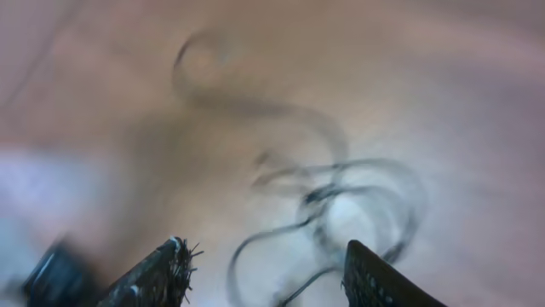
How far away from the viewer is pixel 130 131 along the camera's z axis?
588 millimetres

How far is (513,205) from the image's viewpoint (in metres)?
0.39

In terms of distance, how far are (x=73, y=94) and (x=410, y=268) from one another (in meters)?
0.79

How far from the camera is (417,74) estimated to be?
47.4cm

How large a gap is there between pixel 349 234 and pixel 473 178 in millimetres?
203

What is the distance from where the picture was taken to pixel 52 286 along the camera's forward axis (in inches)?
18.76

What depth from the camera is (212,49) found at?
59.4 centimetres

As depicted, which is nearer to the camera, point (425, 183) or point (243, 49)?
point (425, 183)

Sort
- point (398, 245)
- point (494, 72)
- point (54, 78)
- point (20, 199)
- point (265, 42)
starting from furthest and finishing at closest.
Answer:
point (54, 78), point (20, 199), point (265, 42), point (494, 72), point (398, 245)

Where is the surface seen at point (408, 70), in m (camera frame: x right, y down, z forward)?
(0.242, -0.143, 0.481)

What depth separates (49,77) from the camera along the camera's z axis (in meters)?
0.70

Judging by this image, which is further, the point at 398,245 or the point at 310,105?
the point at 310,105

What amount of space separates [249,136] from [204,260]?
23.2 centimetres

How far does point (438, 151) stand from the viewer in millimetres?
434

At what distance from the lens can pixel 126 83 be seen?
0.63 meters

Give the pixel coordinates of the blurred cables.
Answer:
(315, 196)

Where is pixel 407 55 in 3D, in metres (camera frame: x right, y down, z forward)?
(0.244, -0.172, 0.488)

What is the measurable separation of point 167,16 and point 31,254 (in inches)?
23.46
